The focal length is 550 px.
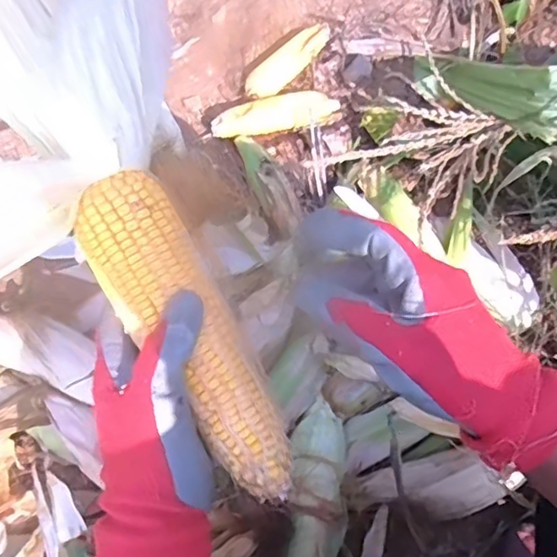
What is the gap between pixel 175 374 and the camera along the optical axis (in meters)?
0.286

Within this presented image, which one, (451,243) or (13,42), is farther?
(451,243)

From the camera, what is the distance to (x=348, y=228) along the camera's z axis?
0.306 metres

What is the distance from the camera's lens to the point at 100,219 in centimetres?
31.1

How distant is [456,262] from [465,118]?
200mm

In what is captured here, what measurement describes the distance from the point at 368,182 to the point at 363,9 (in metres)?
0.445

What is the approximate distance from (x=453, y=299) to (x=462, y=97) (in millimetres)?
584

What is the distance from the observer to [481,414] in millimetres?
262

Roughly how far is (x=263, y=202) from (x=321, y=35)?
37.6 cm

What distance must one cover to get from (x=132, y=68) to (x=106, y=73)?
2.5 cm

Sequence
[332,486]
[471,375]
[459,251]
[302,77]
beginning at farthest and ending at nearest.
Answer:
[302,77], [459,251], [332,486], [471,375]

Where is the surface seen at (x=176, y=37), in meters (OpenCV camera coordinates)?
(-0.192, -0.456, 1.048)

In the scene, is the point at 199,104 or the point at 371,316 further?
the point at 199,104

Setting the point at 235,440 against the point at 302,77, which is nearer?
the point at 235,440

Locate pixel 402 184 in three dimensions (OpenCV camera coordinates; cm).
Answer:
(20.6, -15.6, 91.6)

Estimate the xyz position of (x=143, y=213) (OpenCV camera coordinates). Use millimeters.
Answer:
(-76, -37, 315)

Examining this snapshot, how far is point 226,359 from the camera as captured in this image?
0.313 metres

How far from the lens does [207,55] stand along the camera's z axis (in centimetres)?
101.0

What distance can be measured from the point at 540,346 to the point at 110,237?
2.098ft

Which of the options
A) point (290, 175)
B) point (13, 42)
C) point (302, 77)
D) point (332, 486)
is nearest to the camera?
point (13, 42)

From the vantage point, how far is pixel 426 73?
2.545ft

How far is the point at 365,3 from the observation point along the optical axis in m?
1.116

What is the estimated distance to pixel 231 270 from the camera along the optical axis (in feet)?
2.494
